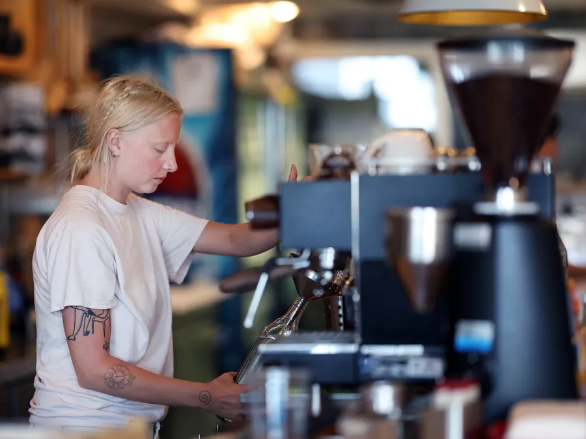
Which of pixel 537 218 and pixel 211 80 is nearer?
pixel 537 218

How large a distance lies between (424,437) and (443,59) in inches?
25.7

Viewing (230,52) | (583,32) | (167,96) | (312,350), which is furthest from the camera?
(583,32)

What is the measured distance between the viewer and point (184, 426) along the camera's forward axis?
347 inches

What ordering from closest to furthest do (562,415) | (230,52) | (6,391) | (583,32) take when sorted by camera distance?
(562,415) < (6,391) < (230,52) < (583,32)

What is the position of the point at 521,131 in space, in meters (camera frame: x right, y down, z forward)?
(0.37, -0.14, 3.01)

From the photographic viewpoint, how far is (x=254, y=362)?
3.71 meters

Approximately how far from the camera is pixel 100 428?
407 centimetres

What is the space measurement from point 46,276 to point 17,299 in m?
3.23

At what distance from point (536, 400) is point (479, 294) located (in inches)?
7.5

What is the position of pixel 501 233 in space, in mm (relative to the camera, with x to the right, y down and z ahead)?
(331, 22, 2918)

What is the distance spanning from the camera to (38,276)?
4.19 m

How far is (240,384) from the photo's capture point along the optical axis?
3921 mm

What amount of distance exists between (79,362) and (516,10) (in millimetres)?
1317

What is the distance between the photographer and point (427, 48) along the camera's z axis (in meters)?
16.1

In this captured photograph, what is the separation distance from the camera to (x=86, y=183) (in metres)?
4.36

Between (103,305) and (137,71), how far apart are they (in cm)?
704

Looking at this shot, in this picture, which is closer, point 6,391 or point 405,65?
point 6,391

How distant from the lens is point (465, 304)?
2.98 meters

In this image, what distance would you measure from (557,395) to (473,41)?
22.9 inches

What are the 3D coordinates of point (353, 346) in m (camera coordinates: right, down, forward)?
(0.11, 0.22, 3.22)

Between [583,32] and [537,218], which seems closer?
[537,218]

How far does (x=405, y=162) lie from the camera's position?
3.28 m
